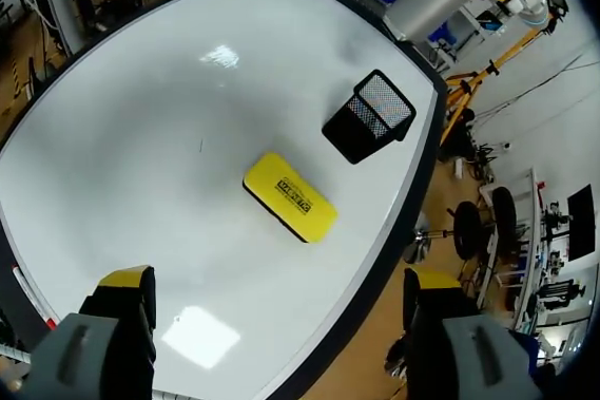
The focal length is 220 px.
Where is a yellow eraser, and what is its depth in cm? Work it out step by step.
Pixel: (275, 185)
Edges: (254, 164), (326, 233)
Apparent span = √((326 − 254)² + (233 − 164)²) = 100 px
Actual span ≈ 11.1 cm
Distance from the camera = focal length × actual span / apparent span = 220 × 11.1 / 100 = 24.4 cm
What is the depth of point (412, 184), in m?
0.335
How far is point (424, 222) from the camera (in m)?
1.283
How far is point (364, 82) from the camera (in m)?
0.236
